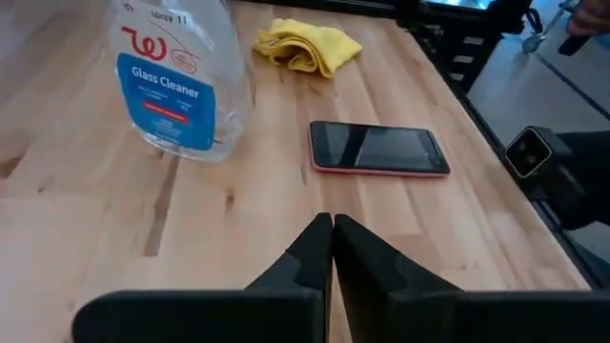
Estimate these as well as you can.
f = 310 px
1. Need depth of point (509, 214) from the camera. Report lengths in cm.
30.7 cm
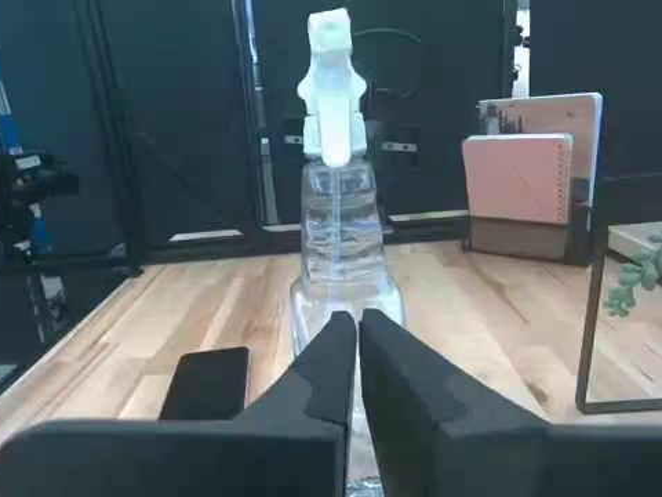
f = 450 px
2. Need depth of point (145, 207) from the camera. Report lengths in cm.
76.1 cm
